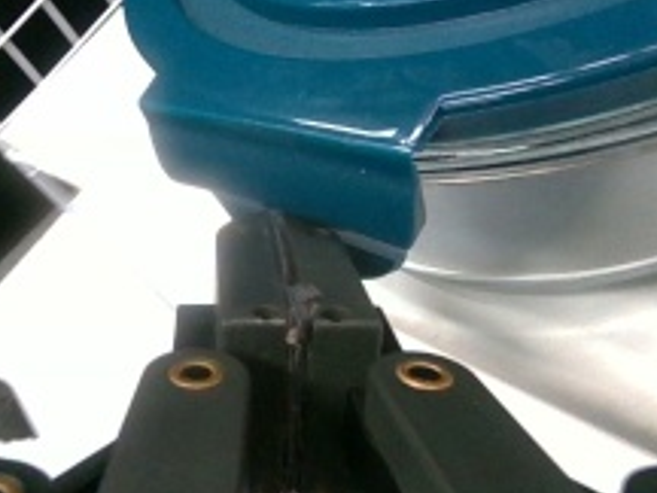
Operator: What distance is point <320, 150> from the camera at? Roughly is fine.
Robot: 9 centimetres.
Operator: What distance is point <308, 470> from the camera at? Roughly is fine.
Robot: 8 centimetres.
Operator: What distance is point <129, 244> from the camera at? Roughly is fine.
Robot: 49 centimetres.
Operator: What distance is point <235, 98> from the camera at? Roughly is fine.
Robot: 9 centimetres.
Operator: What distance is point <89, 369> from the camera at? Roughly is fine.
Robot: 43 centimetres.
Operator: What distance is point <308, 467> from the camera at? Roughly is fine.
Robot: 8 centimetres.
